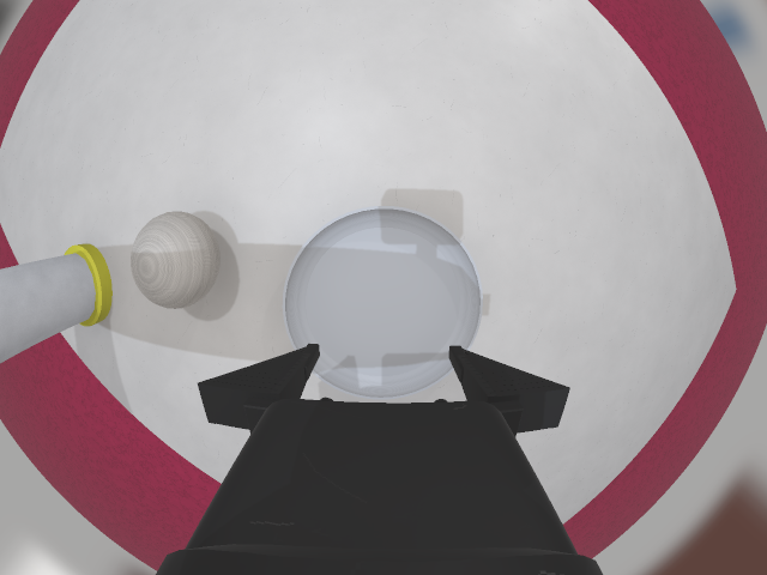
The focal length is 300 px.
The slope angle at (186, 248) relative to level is 52 degrees.
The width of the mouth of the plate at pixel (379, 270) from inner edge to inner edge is 15.3 centimeters.
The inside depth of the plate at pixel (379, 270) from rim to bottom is 1.4 centimeters.
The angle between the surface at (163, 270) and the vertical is 68 degrees.
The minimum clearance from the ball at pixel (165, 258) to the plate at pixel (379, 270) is 5.3 centimeters.
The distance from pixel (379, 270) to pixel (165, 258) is 15.6 centimeters.
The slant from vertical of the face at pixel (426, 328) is 90 degrees.
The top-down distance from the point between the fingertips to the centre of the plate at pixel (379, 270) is 0.6 centimeters.
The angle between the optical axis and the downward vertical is 12 degrees.
